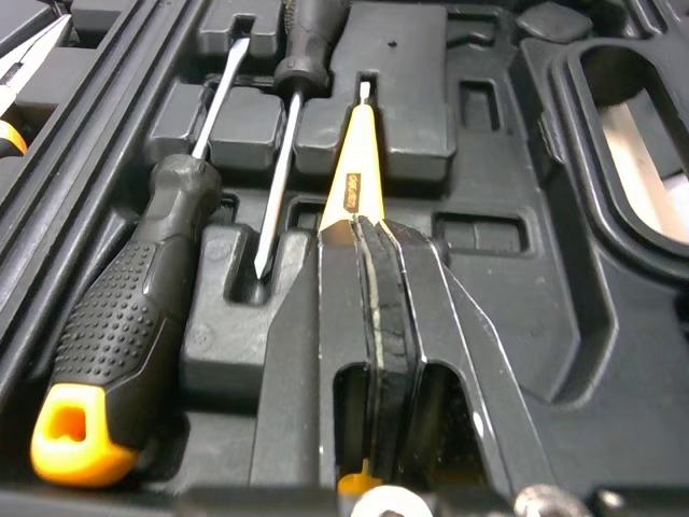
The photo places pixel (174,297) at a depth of 9.8 centimetres.
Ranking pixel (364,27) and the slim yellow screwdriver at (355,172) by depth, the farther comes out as pixel (364,27).
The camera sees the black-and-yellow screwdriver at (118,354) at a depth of 8.7 centimetres.
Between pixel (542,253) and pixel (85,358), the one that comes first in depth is pixel (85,358).
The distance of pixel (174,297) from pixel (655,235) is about 12.1 centimetres.
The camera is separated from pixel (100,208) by 11.0 centimetres.
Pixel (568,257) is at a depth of 11.9 centimetres.
